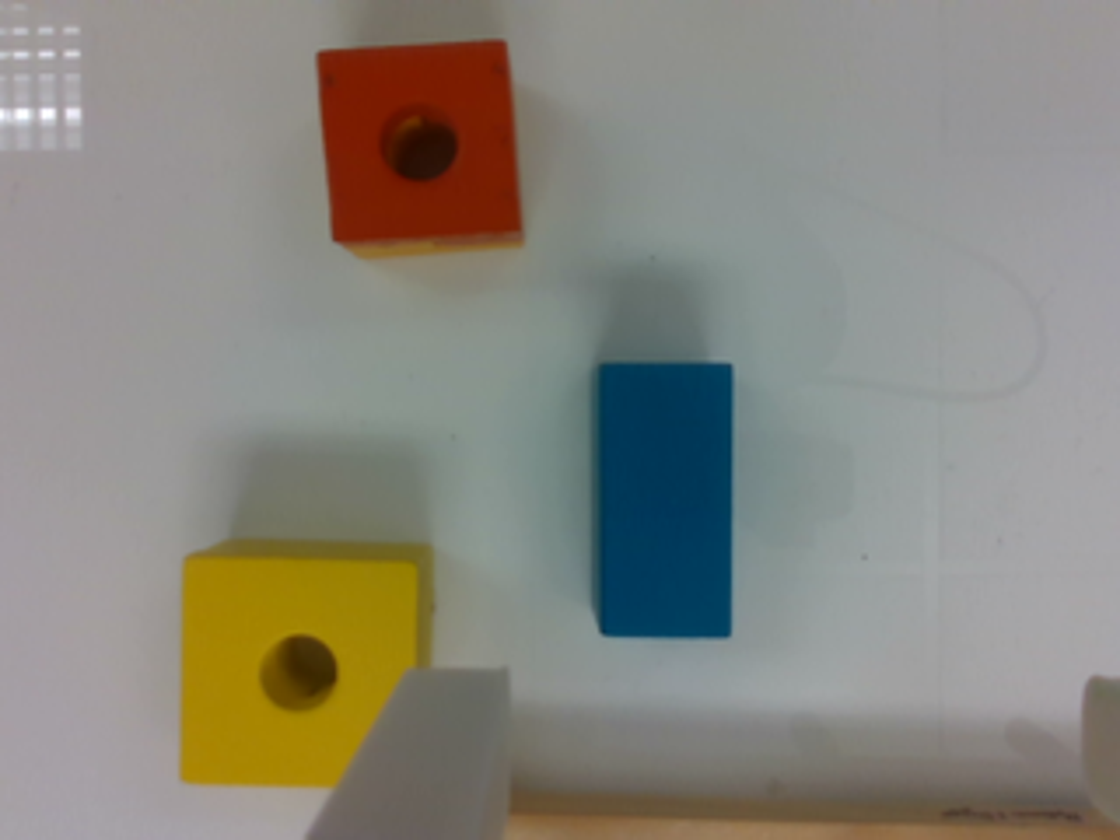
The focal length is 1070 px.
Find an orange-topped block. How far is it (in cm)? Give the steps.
Pixel: (418, 117)
Endpoints: (328, 155), (513, 141)
Size in the image = sqrt((513 - 328)**2 + (155 - 141)**2) = 186 px
Real size ~ 3.9 cm
Distance = focal length * real size / size in the image = 1070 * 3.9 / 186 = 22.4 cm
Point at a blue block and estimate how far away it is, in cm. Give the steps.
Pixel: (663, 502)
Endpoints: (663, 365), (663, 635)
Size in the image = 635 - 365 = 270 px
Real size ~ 5.8 cm
Distance = focal length * real size / size in the image = 1070 * 5.8 / 270 = 23.0 cm
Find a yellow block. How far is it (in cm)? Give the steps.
Pixel: (302, 631)
Endpoints: (183, 663), (425, 663)
Size in the image = 425 - 183 = 242 px
Real size ~ 5.1 cm
Distance = focal length * real size / size in the image = 1070 * 5.1 / 242 = 22.5 cm
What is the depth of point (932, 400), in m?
0.26
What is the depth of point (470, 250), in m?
0.25
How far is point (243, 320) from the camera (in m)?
0.26
